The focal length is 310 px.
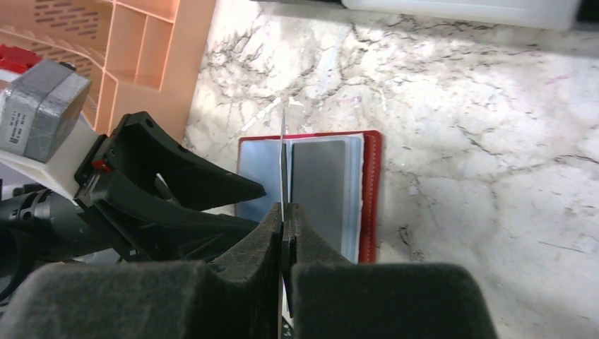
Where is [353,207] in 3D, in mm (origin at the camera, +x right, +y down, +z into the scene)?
(35, 25, 207)

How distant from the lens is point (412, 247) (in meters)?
0.19

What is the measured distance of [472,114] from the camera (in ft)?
0.56

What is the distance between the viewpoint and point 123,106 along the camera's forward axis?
13.71 inches

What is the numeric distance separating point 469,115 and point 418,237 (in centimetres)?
7.7

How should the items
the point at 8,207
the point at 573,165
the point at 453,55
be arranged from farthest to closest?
the point at 8,207 > the point at 453,55 > the point at 573,165

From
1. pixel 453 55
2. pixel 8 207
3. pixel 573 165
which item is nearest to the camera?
pixel 573 165

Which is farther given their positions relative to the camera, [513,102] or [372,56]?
[372,56]

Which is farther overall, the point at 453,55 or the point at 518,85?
the point at 453,55

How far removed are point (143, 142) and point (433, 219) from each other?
209 millimetres

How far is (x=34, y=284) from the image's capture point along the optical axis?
0.108 feet

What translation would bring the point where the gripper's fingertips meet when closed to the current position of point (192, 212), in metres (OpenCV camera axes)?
(-0.068, 0.010, 0.061)

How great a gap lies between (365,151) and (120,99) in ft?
0.95

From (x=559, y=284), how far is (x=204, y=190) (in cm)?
24.1

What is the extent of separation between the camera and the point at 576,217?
0.451 feet

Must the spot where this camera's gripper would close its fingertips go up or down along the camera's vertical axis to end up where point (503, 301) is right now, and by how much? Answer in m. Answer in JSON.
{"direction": "down", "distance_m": 0.048}

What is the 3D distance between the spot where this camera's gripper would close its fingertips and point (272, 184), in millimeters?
122

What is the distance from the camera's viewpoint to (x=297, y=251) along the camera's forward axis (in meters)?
0.09

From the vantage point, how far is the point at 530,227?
0.15m

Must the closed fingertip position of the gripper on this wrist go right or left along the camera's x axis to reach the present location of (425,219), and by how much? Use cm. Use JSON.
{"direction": "right", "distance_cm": 8.2}

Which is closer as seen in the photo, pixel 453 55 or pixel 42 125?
pixel 42 125

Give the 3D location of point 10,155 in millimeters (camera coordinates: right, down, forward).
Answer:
(-152, -8, 157)

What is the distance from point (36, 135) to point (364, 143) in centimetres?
18.5

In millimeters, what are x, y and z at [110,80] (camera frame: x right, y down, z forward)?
(-232, -110, 367)

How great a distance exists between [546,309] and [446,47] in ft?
0.48

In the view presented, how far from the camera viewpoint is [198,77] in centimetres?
38.9

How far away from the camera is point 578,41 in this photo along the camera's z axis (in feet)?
0.46
